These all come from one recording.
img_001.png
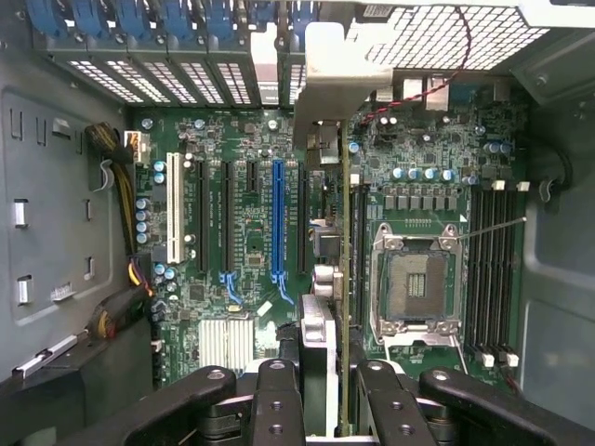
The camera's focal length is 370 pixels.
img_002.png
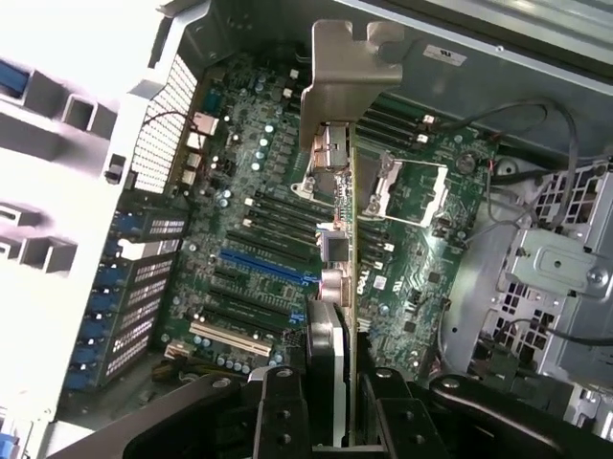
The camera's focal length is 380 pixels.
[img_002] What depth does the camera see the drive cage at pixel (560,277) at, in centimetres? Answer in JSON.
{"estimate_cm": 32.2}

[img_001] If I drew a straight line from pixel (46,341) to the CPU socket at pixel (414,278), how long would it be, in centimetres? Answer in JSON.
{"estimate_cm": 25.9}

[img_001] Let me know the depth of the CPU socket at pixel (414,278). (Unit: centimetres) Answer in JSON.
{"estimate_cm": 30.6}

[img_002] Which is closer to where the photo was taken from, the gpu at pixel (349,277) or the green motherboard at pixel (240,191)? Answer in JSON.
{"estimate": "gpu"}

